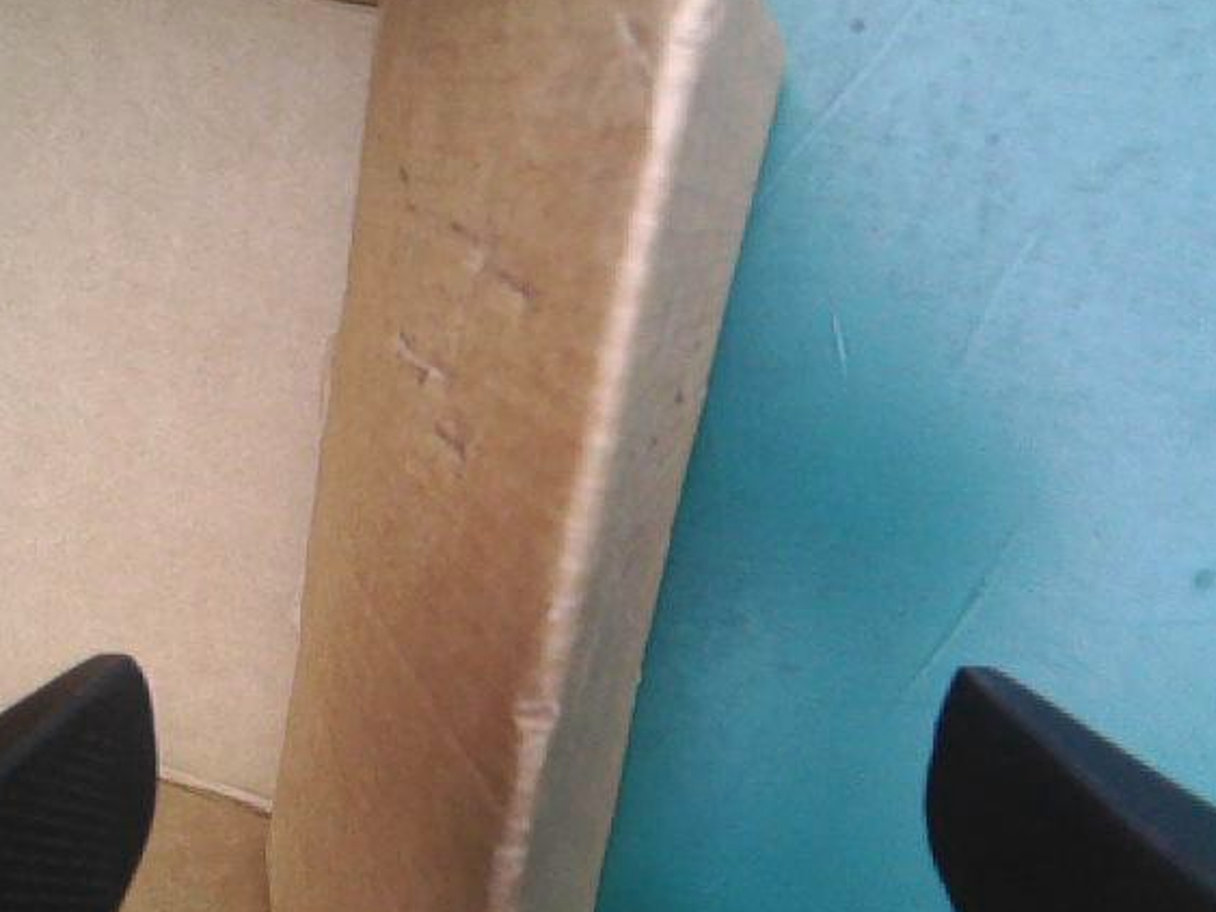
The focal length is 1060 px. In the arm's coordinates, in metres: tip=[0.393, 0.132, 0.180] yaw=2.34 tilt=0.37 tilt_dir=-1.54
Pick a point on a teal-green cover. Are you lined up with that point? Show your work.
Teal-green cover: pixel (960, 457)
Where the gripper would land: (544, 736)
Gap right in the picture ≈ 0.053 m
Gap up in the picture ≈ 0.024 m
Picture right, in the arm's axes = (cos(yaw), sin(yaw)) = (cos(2.34), sin(2.34)) = (-0.696, 0.718)
Picture up, in the arm's axes = (-sin(yaw), cos(yaw)) = (-0.718, -0.696)
Move = gap right × picture right + gap up × picture up = 0.053 × (-0.696, 0.718) + 0.024 × (-0.718, -0.696) = (-0.054, 0.021) m
Goal = tip + move = (0.393, 0.132) + (-0.054, 0.021) = (0.339, 0.153) m
Length of the move = √((-0.054)² + 0.021²) = 0.058 m
Lined up (within 0.02 m)? 0.058 ≥ 0.02, so no
